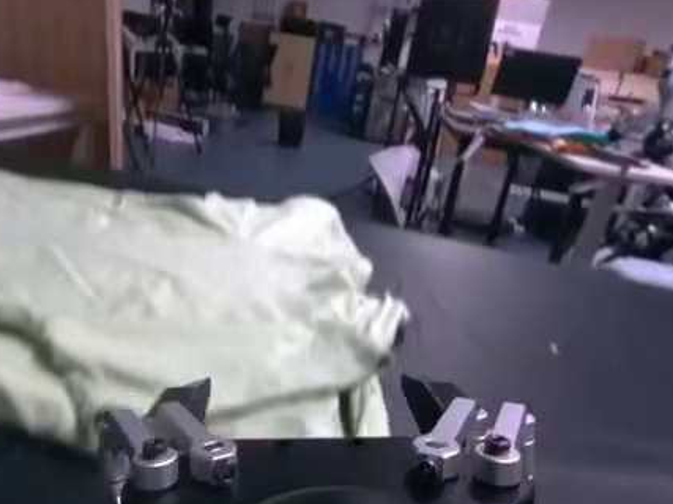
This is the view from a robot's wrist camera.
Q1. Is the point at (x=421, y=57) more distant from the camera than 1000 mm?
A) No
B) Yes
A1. B

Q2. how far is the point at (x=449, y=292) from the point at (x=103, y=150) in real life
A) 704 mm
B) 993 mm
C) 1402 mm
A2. B

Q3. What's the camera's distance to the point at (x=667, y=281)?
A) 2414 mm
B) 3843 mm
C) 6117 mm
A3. A

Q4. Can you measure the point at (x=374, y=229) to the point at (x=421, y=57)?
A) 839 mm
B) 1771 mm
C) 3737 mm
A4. B

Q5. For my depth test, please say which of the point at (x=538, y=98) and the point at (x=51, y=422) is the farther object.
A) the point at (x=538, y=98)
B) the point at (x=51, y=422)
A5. A

